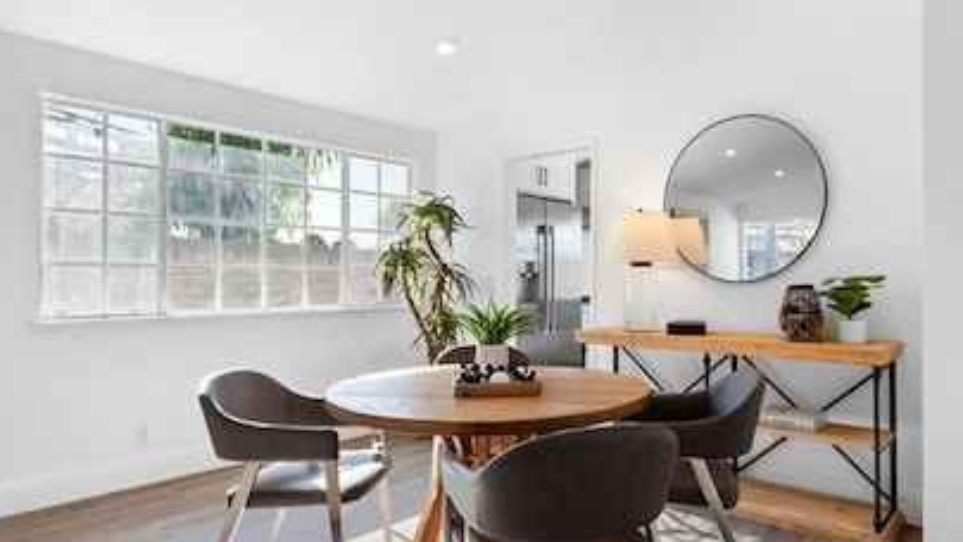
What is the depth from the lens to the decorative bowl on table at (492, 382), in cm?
210.4
